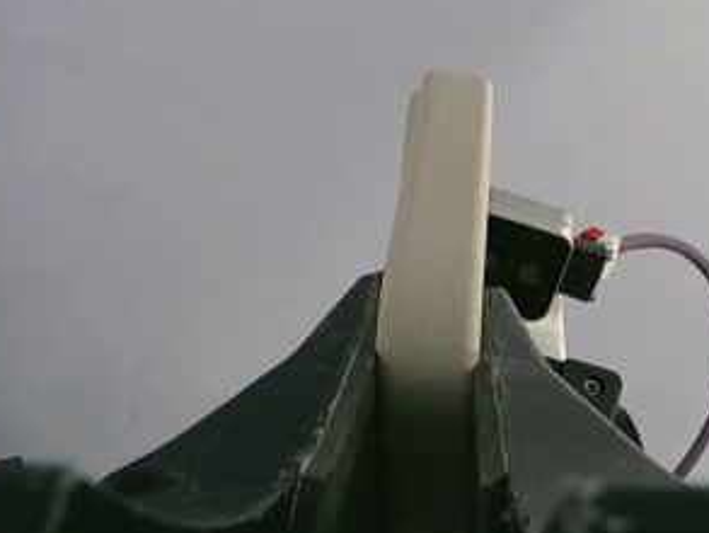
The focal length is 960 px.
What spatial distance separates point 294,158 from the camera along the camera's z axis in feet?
2.75

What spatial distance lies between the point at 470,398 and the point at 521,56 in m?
0.77

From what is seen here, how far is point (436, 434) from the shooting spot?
0.365 feet

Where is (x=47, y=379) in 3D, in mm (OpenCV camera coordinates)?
(-263, 95, 869)

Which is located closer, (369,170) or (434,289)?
(434,289)

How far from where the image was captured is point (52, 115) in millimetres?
806

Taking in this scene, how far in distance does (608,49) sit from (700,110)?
11.1 cm

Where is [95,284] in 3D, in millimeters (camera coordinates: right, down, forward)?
(-219, 14, 849)

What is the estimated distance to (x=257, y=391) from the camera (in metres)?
0.10

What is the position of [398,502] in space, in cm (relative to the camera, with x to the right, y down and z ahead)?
(0.5, 2.8, 11.5)

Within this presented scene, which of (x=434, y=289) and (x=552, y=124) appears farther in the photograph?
(x=552, y=124)

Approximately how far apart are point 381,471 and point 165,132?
73.3 cm

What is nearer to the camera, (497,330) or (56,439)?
(497,330)

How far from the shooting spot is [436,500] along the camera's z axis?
0.11 m

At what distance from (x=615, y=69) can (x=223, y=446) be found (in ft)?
2.71

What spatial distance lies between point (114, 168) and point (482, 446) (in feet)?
2.54

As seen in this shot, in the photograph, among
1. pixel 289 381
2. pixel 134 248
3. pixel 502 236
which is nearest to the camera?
pixel 289 381

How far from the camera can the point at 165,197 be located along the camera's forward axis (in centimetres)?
83.4

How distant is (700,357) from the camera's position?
0.95m

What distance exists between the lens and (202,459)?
8.3 centimetres

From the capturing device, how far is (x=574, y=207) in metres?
0.88

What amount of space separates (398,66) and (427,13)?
0.05 metres

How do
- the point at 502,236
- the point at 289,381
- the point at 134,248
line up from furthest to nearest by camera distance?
1. the point at 134,248
2. the point at 502,236
3. the point at 289,381
